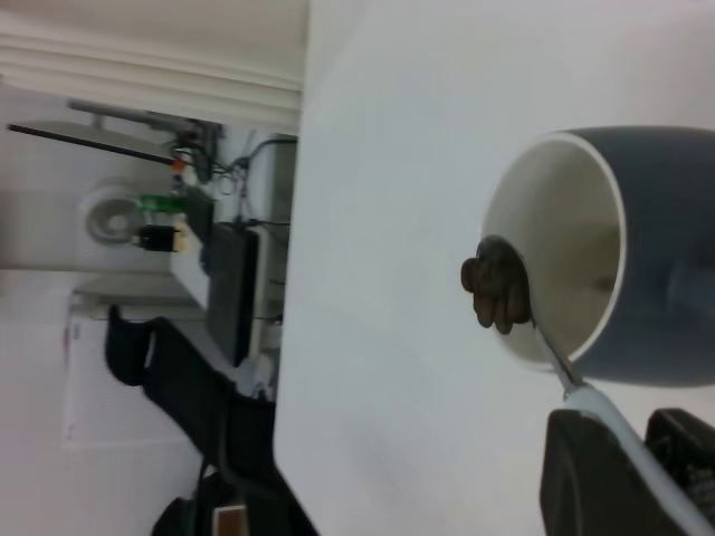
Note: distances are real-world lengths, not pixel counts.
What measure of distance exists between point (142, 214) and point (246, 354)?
1.241 metres

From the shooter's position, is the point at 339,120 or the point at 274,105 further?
the point at 274,105

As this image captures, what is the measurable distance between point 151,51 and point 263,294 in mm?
575

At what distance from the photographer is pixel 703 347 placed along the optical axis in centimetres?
19.6

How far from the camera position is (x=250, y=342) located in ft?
4.004

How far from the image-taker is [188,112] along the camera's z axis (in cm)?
76.9

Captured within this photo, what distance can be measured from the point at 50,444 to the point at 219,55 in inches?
93.40

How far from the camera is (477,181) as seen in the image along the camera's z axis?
0.420m

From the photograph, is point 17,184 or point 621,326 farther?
point 17,184

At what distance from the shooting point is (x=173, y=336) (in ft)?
7.262

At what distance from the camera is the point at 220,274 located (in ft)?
4.397

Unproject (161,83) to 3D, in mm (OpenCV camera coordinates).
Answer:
(-200, -201, 719)

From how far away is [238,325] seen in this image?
3.955ft

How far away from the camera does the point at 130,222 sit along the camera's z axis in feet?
8.051

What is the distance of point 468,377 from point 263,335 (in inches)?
32.95

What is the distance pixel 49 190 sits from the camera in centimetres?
242.3

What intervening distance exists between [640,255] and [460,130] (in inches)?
10.67

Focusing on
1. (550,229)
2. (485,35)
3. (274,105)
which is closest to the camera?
(550,229)

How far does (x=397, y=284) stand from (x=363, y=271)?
0.217ft

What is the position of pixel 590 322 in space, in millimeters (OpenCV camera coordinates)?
(82, 16, 234)

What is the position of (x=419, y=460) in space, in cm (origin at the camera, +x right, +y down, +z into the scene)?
(4.7, 13.0, 47.5)

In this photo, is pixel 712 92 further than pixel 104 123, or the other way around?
pixel 104 123

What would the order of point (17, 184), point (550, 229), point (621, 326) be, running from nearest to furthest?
point (621, 326)
point (550, 229)
point (17, 184)
